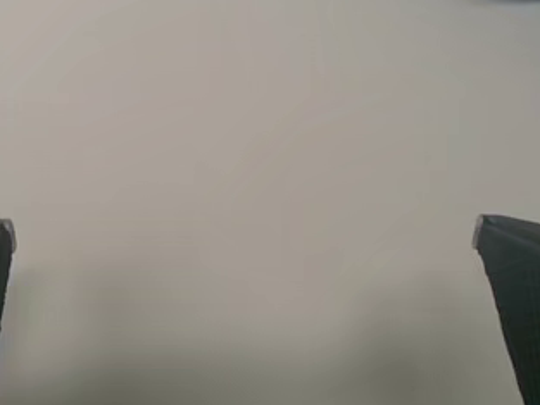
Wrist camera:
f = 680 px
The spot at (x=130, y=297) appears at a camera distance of five inches.
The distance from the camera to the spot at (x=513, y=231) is four inches.
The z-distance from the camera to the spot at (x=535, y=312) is four inches.
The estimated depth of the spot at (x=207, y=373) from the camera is five inches.
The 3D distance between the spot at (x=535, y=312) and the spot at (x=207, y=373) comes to two inches.
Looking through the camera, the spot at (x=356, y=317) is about five inches away.
